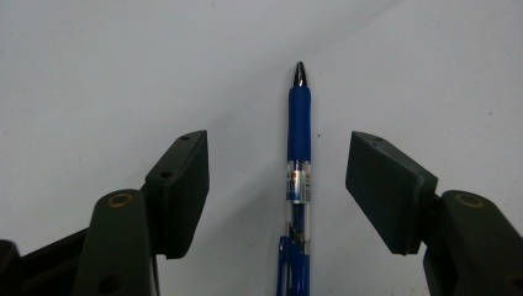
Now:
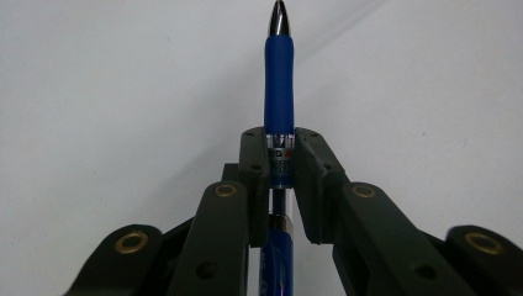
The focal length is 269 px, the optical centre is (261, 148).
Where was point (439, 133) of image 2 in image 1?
[510, 112]
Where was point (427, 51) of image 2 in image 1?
[502, 18]
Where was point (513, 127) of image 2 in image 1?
out of view
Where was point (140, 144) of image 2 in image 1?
[182, 109]
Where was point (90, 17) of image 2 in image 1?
out of view
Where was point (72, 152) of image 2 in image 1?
[115, 114]
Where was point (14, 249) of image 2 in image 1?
[62, 204]
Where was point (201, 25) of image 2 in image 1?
out of view
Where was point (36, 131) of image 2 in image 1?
[82, 92]
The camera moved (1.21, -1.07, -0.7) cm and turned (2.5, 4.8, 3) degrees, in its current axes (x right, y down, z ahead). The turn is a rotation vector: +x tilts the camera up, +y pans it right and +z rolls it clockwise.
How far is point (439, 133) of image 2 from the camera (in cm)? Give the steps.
Match in image 1: (510, 112)
Lens distortion: small
Without the rotation = (510, 112) rotated by (-2.5, -4.8, -3) degrees = (468, 114)
Shift in x = 468 - 439 = 29 px
Pixels from centre = 468 - 261 = 207 px
Depth = (focal length * move right - pixels from centre * move ahead) / shift = (269 * 1.21 - 207 * (-0.7)) / 29 = (325.49 - (-144.9)) / 29 = 470.39 / 29 = 16.2 cm
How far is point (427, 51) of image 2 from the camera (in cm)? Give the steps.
Match in image 1: (502, 18)
Lens distortion: small
Without the rotation = (502, 18) rotated by (-2.5, -4.8, -3) degrees = (454, 29)
Shift in x = 454 - 427 = 27 px
Pixels from centre = 454 - 261 = 193 px
Depth = (focal length * move right - pixels from centre * move ahead) / shift = (269 * 1.21 - 193 * (-0.7)) / 27 = (325.49 - (-135.1)) / 27 = 460.59 / 27 = 17.1 cm
